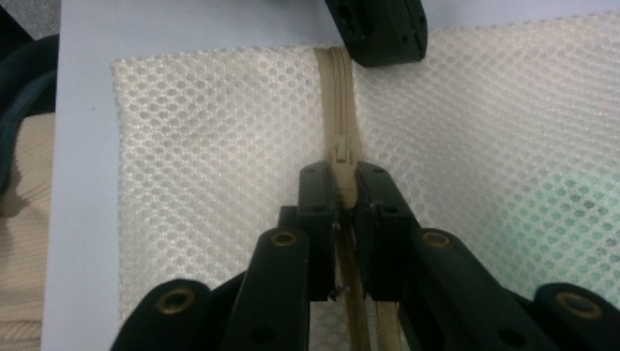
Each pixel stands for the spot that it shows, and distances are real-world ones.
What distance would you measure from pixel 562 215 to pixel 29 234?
0.258m

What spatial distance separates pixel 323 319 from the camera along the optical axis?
9.1cm

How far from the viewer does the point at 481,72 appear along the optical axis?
0.129m

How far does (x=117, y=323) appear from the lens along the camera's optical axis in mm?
112

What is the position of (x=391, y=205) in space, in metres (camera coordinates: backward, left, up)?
(-0.075, -0.019, -0.007)

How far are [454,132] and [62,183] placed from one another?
0.503 feet

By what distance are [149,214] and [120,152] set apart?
28 mm

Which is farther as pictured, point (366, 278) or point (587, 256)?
point (587, 256)

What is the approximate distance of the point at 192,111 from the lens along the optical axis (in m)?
0.121

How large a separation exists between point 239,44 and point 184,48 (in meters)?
0.023

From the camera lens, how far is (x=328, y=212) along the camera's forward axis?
0.074 m

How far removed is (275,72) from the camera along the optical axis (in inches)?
4.89

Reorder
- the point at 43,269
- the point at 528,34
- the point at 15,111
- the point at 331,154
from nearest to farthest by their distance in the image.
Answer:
the point at 331,154 → the point at 528,34 → the point at 43,269 → the point at 15,111

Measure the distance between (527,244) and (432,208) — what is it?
1.47 inches

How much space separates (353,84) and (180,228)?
82 mm

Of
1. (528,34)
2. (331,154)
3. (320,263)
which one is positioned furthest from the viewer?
(528,34)

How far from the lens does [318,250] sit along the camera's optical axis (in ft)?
0.242

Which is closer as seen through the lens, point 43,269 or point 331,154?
point 331,154

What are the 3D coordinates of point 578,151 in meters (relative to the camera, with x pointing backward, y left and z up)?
(-0.120, -0.102, 0.009)

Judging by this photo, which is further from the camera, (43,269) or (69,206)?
(43,269)

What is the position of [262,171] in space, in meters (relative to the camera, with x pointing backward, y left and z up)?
(-0.122, 0.018, 0.001)

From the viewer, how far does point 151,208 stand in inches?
4.63

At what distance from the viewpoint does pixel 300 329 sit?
0.153 feet
